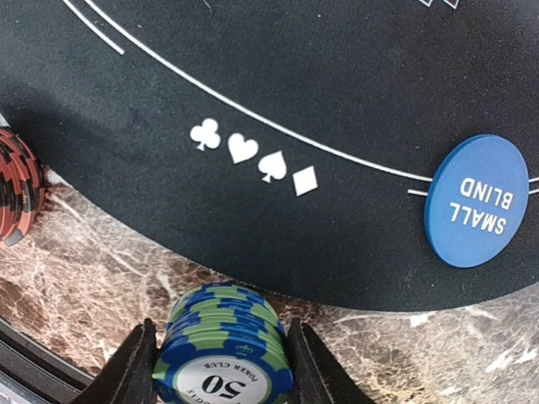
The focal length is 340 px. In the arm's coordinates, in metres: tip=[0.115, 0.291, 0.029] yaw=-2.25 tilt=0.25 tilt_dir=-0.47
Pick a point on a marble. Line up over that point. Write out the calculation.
Marble: pixel (85, 277)
Where the gripper would land: (222, 339)
Offset right in the image ≈ -0.053 m
Offset up in the image ≈ 0.008 m
Image right, in the arm's axes = (cos(yaw), sin(yaw)) = (cos(-2.25), sin(-2.25)) = (-0.628, -0.778)
Image up, in the arm's axes = (-sin(yaw), cos(yaw)) = (0.778, -0.628)
Move = offset right · image right + offset up · image up = -0.053 · (-0.628, -0.778) + 0.008 · (0.778, -0.628) = (0.040, 0.036) m
Target = tip + move = (0.115, 0.291) + (0.040, 0.036) = (0.155, 0.327) m
Distance to move = √(0.040² + 0.036²) = 0.054 m
Lined up already (within 0.02 m)? 0.054 ≥ 0.02, so no
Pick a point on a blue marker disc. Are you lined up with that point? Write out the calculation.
Blue marker disc: pixel (476, 203)
Where the gripper would land: (222, 339)
Offset right in the image ≈ 0.087 m
Offset up in the image ≈ 0.041 m
Image right, in the arm's axes = (cos(yaw), sin(yaw)) = (cos(-2.25), sin(-2.25)) = (-0.628, -0.778)
Image up, in the arm's axes = (-sin(yaw), cos(yaw)) = (0.778, -0.628)
Move = offset right · image right + offset up · image up = 0.087 · (-0.628, -0.778) + 0.041 · (0.778, -0.628) = (-0.023, -0.093) m
Target = tip + move = (0.115, 0.291) + (-0.023, -0.093) = (0.092, 0.198) m
Distance to move = √((-0.023)² + (-0.093)²) = 0.096 m
Lined up (within 0.02 m)? 0.096 ≥ 0.02, so no
